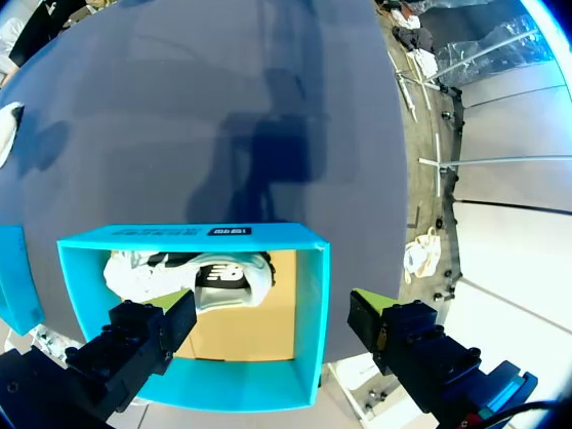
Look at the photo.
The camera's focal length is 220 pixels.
lens-to-surface at (305, 25) distance: 0.328 m
the surface at (225, 393) distance from viewpoint: 0.278 m
dist the surface at (356, 337) to the surface at (305, 25): 0.691 m
